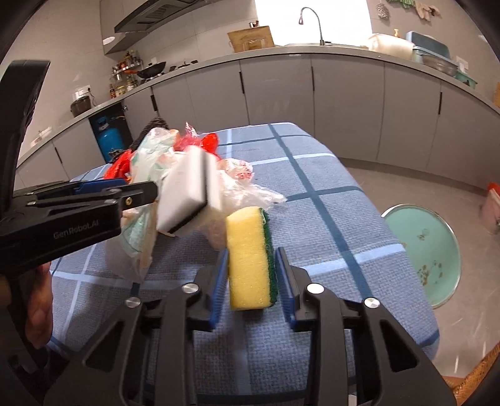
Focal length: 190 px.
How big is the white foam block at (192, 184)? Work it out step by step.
Actual size ~ 6.5 cm
Endpoints: (186, 234), (198, 147)
Size in the image = sqrt((198 - 186)**2 + (234 - 147)**2) = 88 px
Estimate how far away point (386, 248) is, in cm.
15.0
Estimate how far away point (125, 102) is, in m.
1.37
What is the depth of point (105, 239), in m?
0.08
